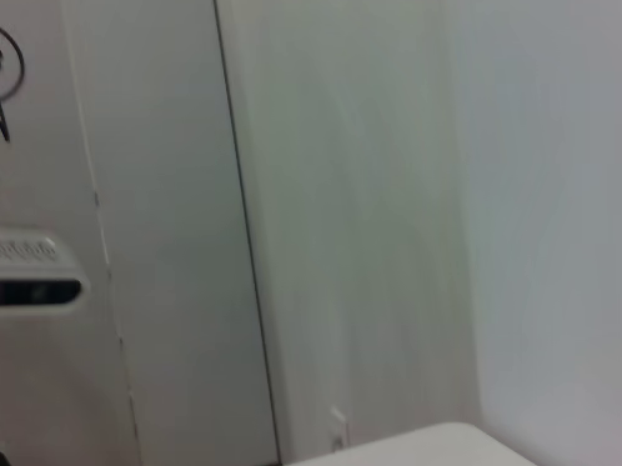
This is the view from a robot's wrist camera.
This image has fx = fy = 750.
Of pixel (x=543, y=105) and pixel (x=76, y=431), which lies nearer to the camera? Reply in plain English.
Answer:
Weighing pixel (x=543, y=105) against pixel (x=76, y=431) for camera distance, the nearer is pixel (x=543, y=105).
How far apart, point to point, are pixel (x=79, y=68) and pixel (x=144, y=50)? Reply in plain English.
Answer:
The vector from pixel (x=79, y=68) to pixel (x=144, y=50) has a length of 0.16m.
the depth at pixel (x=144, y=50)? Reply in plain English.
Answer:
The distance from the camera to pixel (x=144, y=50) comes out to 1.87m.
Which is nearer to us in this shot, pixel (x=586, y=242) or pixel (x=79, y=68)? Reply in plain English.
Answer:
Looking at pixel (x=586, y=242) and pixel (x=79, y=68), the camera sits closer to pixel (x=586, y=242).
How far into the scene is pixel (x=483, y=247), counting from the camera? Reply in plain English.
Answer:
Pixel (x=483, y=247) has a depth from the camera of 0.77m.
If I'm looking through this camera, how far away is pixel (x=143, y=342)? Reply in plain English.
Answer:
Pixel (x=143, y=342) is at a depth of 2.03m.
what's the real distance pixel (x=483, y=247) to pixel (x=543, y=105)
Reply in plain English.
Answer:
The distance of pixel (x=483, y=247) from pixel (x=543, y=105) is about 0.18m.
